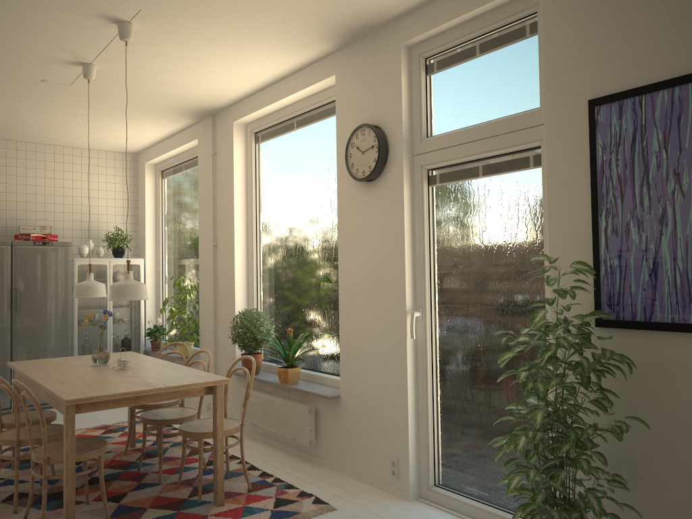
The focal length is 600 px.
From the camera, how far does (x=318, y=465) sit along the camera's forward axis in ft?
14.0

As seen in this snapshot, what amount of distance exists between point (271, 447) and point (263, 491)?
0.99 meters

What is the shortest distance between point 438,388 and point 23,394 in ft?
7.50

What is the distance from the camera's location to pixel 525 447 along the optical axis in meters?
3.05

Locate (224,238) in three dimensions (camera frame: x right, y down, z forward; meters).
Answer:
(-1.13, -0.15, 5.54)

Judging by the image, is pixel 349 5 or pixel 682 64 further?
pixel 349 5

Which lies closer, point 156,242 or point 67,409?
point 67,409

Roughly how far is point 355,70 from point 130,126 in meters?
3.08

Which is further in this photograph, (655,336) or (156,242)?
(156,242)

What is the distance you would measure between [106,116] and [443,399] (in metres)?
4.20

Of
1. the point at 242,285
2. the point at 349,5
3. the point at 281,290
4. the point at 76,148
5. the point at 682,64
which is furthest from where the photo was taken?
the point at 76,148

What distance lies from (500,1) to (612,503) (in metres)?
2.46

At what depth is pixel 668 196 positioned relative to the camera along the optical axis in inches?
93.4

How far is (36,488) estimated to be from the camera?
3.84 metres

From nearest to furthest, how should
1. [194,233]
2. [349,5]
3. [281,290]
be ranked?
[349,5] < [281,290] < [194,233]

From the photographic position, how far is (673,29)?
238cm

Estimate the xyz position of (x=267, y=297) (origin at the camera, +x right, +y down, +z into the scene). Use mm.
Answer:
(-682, 366, 5240)

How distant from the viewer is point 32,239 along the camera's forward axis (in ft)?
20.6

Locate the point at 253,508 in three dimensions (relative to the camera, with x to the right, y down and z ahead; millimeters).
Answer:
(-537, 1466, 3466)

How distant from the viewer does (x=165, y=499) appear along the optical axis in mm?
3637

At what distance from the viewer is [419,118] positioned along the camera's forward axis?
363 centimetres

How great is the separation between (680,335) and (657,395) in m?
0.27

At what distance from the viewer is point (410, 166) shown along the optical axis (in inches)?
144
